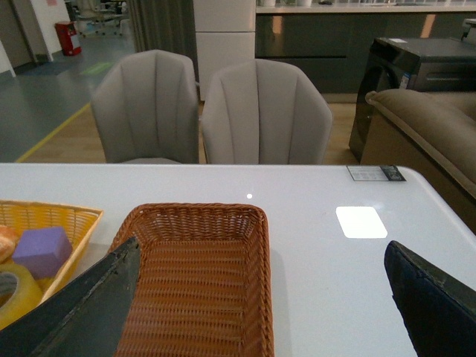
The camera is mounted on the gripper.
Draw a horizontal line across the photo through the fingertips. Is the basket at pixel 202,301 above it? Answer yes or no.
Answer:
No
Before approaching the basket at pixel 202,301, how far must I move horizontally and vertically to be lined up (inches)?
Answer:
Left: 2.5 inches, down: 12.4 inches
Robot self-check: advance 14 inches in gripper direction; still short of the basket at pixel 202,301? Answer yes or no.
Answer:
No
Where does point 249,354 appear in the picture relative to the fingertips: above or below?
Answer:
Below
